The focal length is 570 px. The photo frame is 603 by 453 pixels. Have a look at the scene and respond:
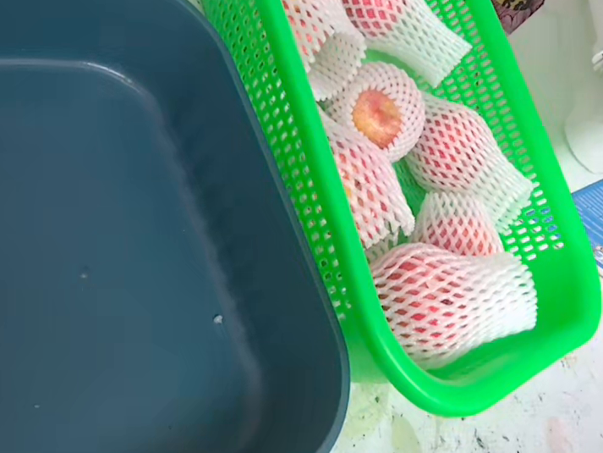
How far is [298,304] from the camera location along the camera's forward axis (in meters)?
0.301

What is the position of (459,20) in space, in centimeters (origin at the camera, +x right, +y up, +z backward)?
(14.4, 17.3, -48.8)

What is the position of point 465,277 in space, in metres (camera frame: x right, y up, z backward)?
(0.099, -0.028, -0.326)

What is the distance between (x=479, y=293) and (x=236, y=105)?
16.8 centimetres

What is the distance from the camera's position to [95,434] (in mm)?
274

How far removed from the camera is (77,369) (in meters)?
0.280

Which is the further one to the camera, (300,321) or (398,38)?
(398,38)

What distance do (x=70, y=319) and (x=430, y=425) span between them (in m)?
0.238

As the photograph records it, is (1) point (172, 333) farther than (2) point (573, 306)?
No

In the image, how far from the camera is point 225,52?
31.6 centimetres

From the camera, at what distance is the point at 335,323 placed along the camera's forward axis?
28.8cm

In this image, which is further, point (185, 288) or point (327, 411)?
point (185, 288)

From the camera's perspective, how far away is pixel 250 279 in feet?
1.059

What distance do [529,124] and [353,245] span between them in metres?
0.259

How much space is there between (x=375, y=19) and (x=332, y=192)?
0.732 ft

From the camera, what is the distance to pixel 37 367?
0.273 m

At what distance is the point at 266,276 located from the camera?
313mm

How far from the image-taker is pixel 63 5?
30.0cm

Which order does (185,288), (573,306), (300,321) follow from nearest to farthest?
(300,321) → (185,288) → (573,306)

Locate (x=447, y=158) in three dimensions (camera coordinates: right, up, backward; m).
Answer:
(0.115, 0.049, -0.425)

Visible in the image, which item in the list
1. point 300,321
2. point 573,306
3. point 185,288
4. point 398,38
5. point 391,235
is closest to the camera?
point 300,321

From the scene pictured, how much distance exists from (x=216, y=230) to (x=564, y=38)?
37.5cm

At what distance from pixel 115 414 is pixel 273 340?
0.264ft
